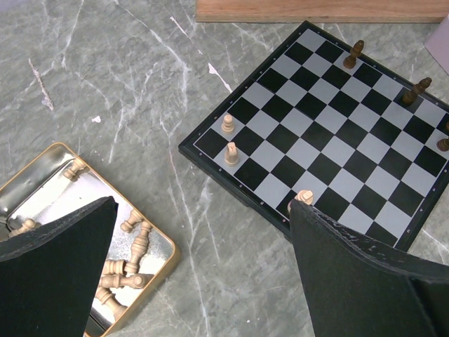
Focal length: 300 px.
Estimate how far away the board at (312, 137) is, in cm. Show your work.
Physical size ≈ 27.9 cm
Edges: (235, 90), (431, 210)
Size in the image = √((431 − 235)² + (210 − 90)²) = 230 px
Depth = focal length × physical size ÷ size in the image = 300 × 27.9 ÷ 230 = 36.4 cm
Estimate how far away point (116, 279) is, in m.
0.328
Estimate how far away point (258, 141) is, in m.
0.381
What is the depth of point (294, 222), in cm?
14.1
